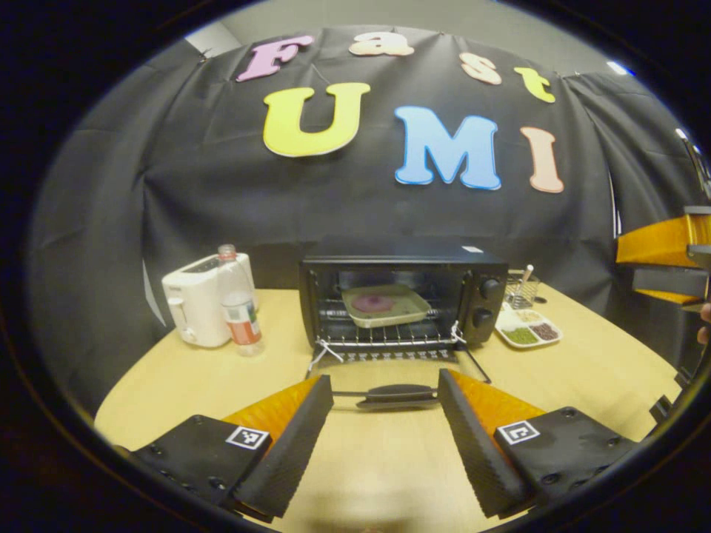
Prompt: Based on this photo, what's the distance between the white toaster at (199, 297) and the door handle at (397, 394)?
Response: 40.3 cm

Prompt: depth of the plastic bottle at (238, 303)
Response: 38.9 cm

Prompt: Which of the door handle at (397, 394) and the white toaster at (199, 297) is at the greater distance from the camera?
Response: the white toaster

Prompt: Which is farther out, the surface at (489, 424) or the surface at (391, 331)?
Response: the surface at (391, 331)

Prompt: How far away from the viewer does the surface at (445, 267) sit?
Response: 35.4 cm

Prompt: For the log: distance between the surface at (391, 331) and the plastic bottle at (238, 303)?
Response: 30.4 cm

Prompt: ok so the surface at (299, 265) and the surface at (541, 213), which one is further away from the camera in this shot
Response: the surface at (541, 213)

